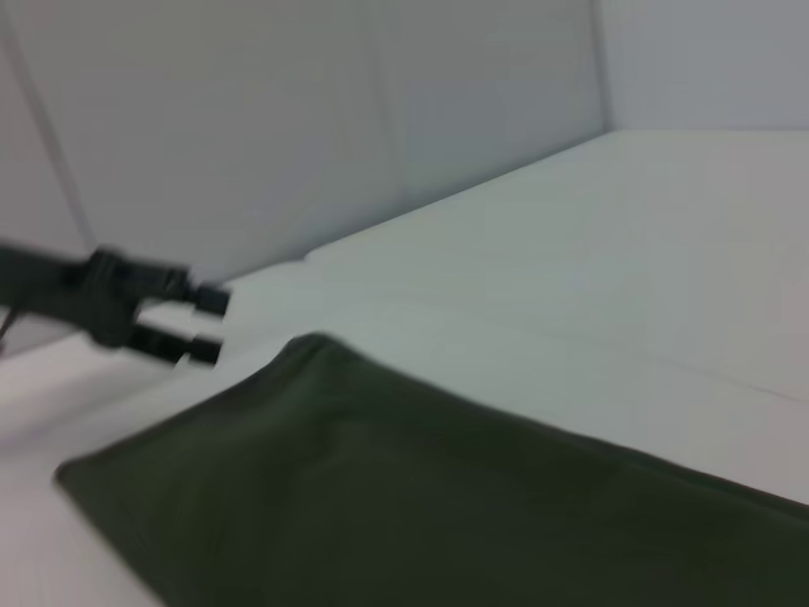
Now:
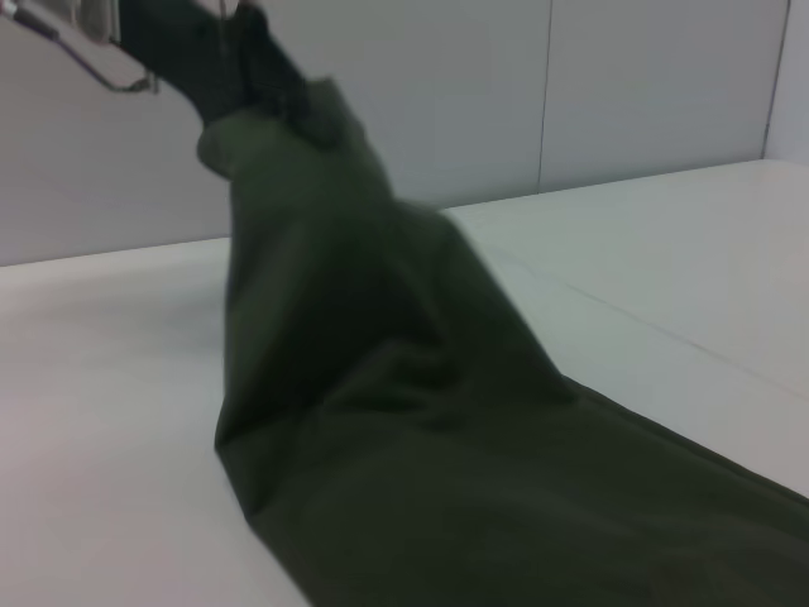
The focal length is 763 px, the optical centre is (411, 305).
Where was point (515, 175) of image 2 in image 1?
[384, 198]
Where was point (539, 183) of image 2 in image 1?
[409, 201]
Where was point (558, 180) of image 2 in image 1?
[427, 194]
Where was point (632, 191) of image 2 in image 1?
[498, 190]
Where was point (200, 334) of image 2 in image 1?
[80, 437]
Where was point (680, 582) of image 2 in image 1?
[567, 581]
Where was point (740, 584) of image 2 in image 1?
[622, 569]
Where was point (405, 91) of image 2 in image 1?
[253, 142]
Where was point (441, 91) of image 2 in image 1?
[290, 134]
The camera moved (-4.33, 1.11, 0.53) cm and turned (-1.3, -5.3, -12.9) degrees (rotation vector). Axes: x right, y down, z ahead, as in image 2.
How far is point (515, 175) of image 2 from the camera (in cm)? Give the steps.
In image 1: (384, 198)
Lens distortion: small
With the camera's turn undone = (384, 198) rotated by (1.3, 5.3, 12.9) degrees = (481, 185)
Disparity in x = 481 - 515 = -34 px
Pixels from centre = 481 - 411 = 70 px
Depth = (focal length * move right - pixels from centre * move ahead) / disparity = (763 * (-4.33) - 70 * 0.53) / (-34) = (-3303.79 - 37.1) / (-34) = -3340.89 / (-34) = 98.3 cm
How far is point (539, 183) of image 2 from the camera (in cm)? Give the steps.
In image 1: (409, 201)
Lens distortion: small
With the camera's turn undone = (409, 201) rotated by (1.3, 5.3, 12.9) degrees = (505, 193)
Disparity in x = 505 - 539 = -34 px
Pixels from centre = 505 - 411 = 94 px
Depth = (focal length * move right - pixels from centre * move ahead) / disparity = (763 * (-4.33) - 94 * 0.53) / (-34) = (-3303.79 - 49.82) / (-34) = -3353.61 / (-34) = 98.6 cm
